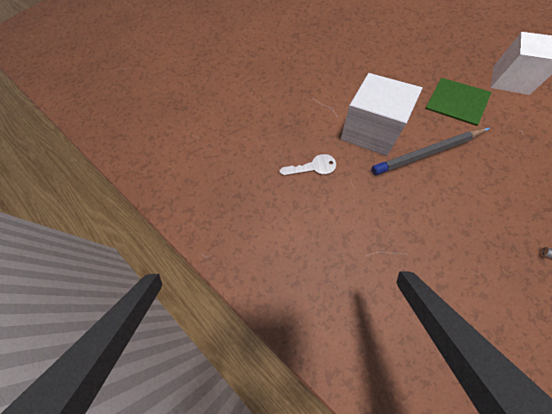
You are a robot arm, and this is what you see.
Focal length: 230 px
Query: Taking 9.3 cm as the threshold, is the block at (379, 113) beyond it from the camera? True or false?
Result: true
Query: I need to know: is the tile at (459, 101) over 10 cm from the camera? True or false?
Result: true
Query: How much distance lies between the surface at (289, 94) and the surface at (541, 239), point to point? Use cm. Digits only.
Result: 24.9
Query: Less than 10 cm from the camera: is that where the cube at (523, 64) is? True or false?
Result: false
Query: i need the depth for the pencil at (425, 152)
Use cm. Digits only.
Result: 19.5
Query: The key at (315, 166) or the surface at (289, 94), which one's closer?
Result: key at (315, 166)
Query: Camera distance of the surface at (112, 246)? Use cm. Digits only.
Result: 87.0
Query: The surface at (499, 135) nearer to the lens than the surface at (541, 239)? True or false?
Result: false
